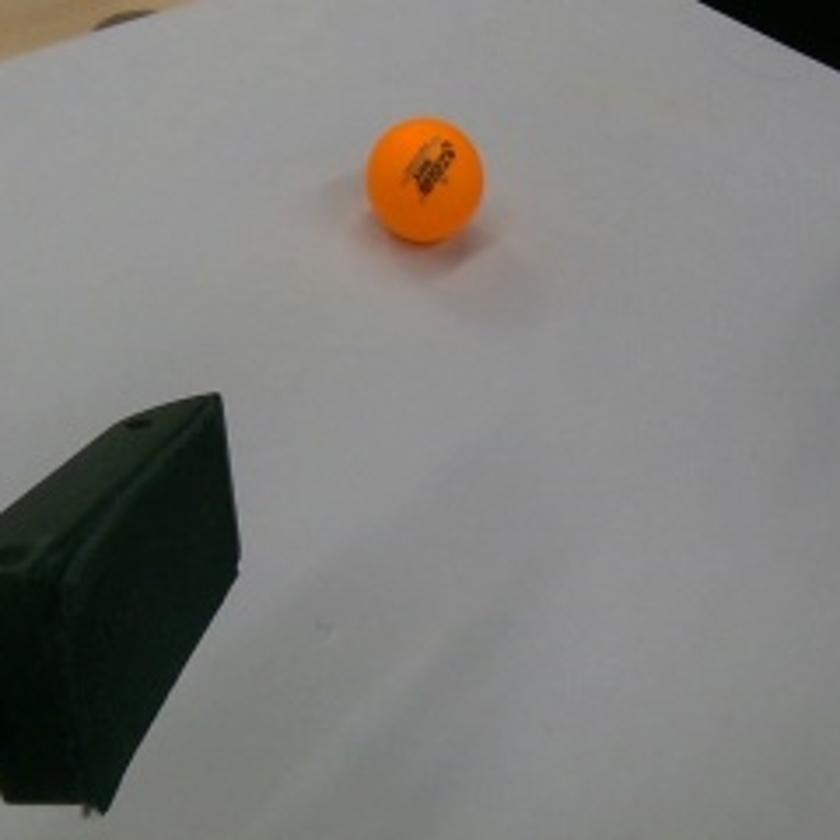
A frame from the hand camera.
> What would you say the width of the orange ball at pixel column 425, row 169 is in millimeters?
37 mm
